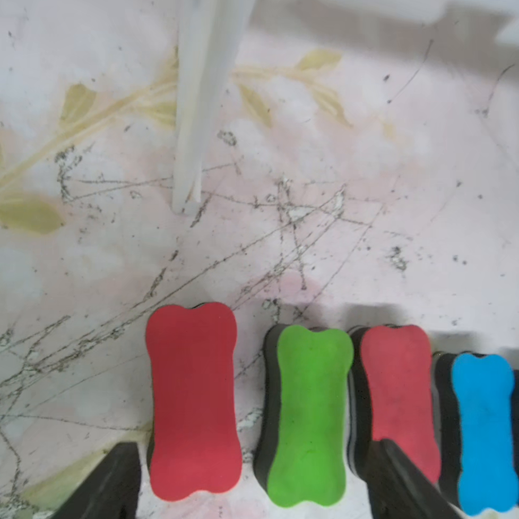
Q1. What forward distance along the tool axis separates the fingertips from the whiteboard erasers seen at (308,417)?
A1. 4.7 cm.

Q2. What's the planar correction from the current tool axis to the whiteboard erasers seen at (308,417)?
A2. 2.4 cm right, 4.0 cm down.

